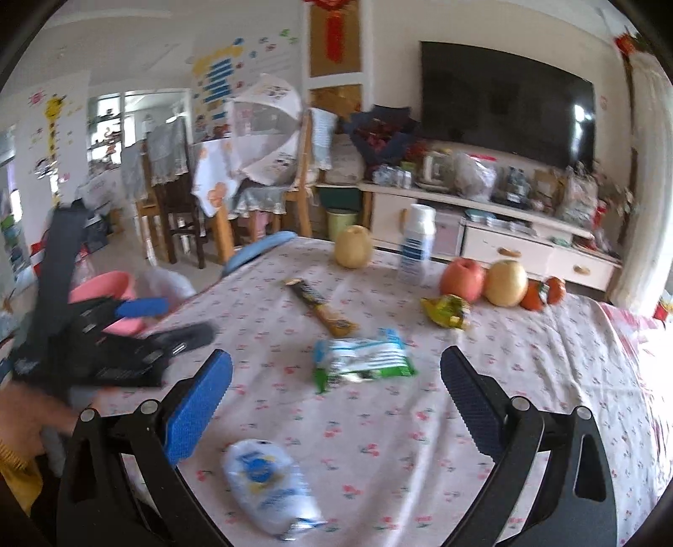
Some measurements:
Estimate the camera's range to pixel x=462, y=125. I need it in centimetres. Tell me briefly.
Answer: Along the camera's viewing axis, pixel x=462, y=125 is 124.0 cm out.
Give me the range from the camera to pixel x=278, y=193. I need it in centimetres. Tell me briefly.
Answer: The z-distance from the camera to pixel x=278, y=193 is 147.5 cm.
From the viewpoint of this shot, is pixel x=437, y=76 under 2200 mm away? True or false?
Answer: True.
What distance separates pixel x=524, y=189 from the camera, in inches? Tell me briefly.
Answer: From the viewpoint of this photo, pixel x=524, y=189 is 47.1 in away.
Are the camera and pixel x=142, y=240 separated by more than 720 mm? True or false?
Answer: True.
